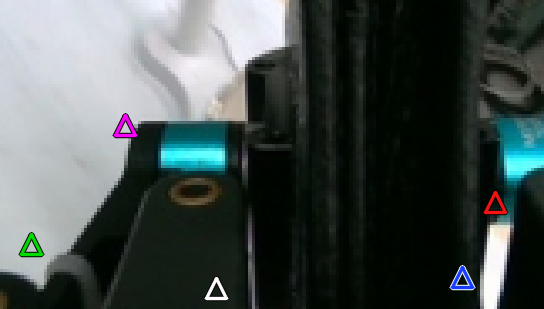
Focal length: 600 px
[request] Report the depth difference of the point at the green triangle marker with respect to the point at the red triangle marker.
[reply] 224 mm
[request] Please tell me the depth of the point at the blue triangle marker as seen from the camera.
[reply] 71 mm
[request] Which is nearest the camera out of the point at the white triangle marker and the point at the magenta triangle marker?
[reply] The point at the white triangle marker
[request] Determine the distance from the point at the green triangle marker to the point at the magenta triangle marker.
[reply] 92 mm
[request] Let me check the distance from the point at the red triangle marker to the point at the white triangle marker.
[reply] 47 mm
